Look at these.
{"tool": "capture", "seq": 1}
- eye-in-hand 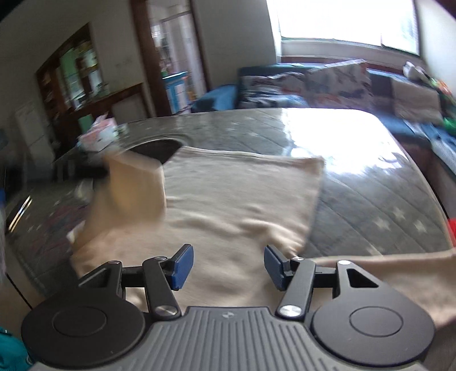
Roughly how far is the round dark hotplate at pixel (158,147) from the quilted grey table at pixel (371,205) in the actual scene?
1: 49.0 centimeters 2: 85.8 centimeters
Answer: 1
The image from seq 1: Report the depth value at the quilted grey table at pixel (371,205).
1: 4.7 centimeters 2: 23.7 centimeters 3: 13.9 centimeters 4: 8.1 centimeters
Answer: 2
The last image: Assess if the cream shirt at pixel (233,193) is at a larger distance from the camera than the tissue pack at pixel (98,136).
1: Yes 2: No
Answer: 2
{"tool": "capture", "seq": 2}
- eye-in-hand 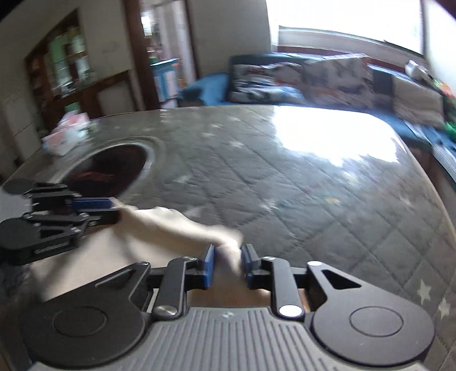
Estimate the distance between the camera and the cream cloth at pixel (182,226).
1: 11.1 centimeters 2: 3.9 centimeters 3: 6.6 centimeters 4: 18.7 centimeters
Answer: 4
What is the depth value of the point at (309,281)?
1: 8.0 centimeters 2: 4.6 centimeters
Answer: 1
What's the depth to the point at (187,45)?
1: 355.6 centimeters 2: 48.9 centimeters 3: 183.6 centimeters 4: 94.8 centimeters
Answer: 1
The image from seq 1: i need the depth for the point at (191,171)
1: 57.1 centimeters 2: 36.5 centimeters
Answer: 2
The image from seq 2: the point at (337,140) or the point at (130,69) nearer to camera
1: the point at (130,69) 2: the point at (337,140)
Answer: 2
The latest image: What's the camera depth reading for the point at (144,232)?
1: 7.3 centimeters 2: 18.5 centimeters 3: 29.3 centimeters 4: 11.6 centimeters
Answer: 2
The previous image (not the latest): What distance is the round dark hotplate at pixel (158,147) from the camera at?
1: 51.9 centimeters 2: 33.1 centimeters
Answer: 1
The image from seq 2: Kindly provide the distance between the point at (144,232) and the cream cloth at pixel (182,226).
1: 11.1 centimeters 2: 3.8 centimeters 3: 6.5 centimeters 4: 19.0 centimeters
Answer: 2
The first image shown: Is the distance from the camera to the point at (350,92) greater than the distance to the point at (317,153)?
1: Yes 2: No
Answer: 1
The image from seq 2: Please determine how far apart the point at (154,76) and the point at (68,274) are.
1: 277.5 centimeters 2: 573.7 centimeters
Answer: 1
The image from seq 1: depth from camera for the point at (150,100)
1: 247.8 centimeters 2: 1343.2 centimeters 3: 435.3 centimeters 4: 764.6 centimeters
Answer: 1
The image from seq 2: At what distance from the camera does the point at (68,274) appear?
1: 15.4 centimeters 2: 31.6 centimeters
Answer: 1
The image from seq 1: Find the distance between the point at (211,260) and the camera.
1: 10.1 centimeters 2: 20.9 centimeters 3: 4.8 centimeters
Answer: 2
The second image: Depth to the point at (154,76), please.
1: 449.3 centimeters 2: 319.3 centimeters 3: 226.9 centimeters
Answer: 3
